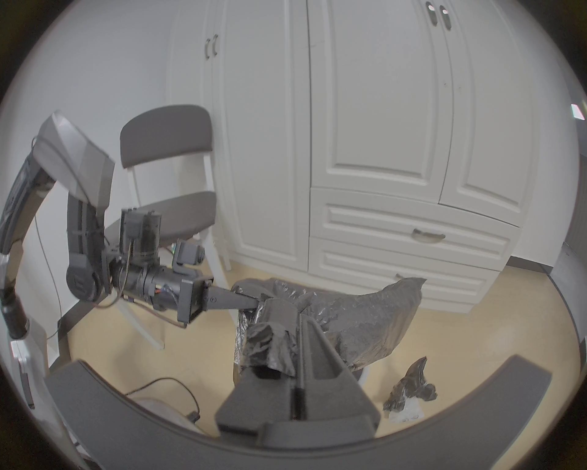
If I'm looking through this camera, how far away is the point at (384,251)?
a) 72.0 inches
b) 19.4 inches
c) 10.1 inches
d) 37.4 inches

b

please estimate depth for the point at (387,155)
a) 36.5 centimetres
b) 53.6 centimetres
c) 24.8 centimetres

a

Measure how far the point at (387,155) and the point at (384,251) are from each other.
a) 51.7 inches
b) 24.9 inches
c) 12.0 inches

c

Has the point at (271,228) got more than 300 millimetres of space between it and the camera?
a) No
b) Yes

b

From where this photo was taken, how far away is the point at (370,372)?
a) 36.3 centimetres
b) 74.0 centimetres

a

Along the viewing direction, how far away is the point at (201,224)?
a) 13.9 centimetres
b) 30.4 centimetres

b

